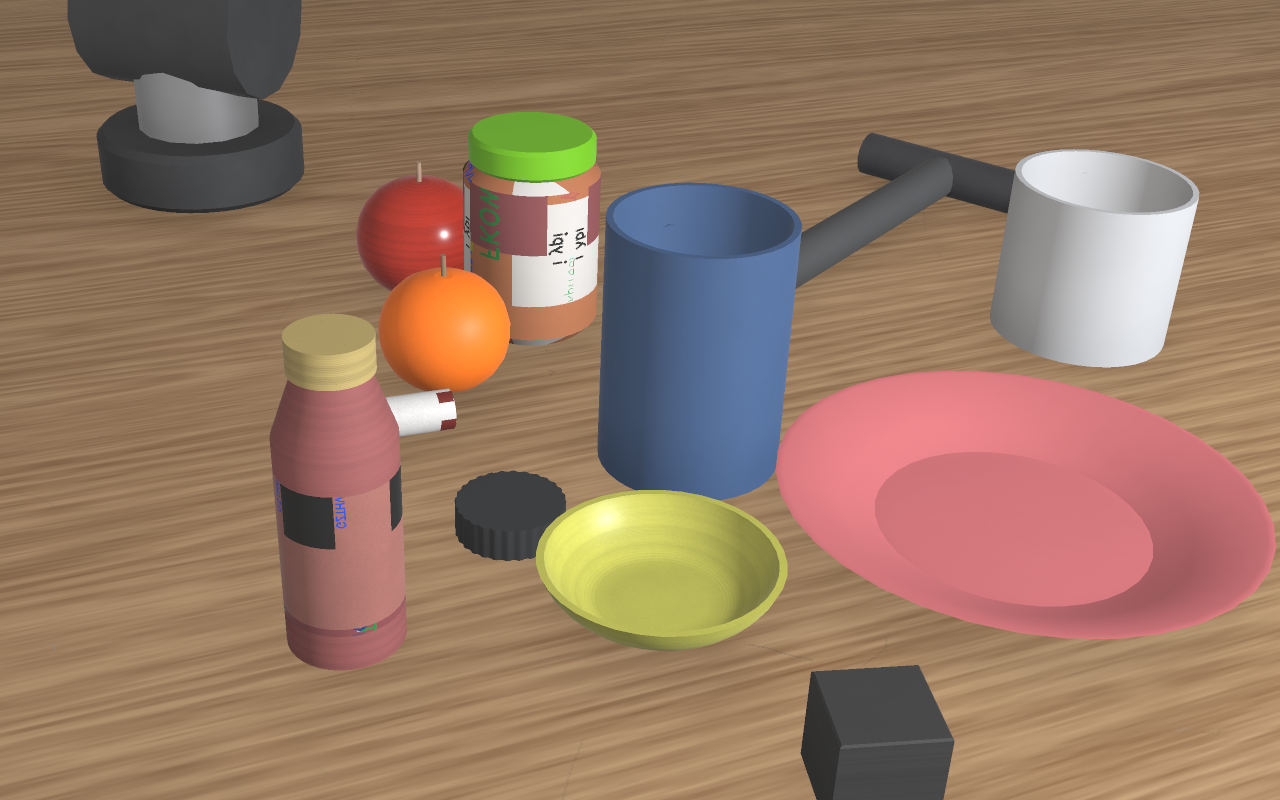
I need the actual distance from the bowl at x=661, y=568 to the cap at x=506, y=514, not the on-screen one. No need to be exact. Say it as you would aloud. Seven centimetres
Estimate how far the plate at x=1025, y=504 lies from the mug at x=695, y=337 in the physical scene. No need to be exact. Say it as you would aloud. Sixteen centimetres
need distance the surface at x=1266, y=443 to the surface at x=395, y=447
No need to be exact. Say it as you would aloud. Forty-two centimetres
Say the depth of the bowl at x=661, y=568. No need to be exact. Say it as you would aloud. Fifty-nine centimetres
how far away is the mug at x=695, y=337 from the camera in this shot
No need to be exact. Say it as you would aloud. Sixty centimetres
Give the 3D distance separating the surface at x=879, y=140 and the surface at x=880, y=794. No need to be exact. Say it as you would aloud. Fifty-eight centimetres
